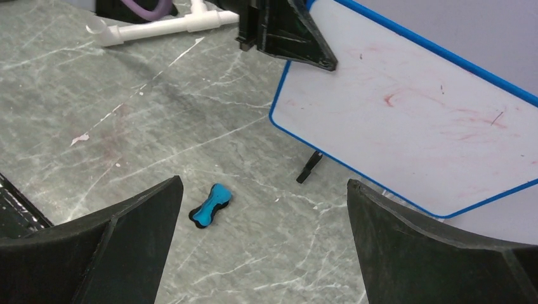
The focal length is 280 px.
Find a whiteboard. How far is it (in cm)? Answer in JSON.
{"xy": [424, 125], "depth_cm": 30.2}
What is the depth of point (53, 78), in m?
0.511
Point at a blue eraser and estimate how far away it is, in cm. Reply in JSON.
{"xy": [200, 215], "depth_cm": 46.4}
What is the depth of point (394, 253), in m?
0.089
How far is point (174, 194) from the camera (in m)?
0.140
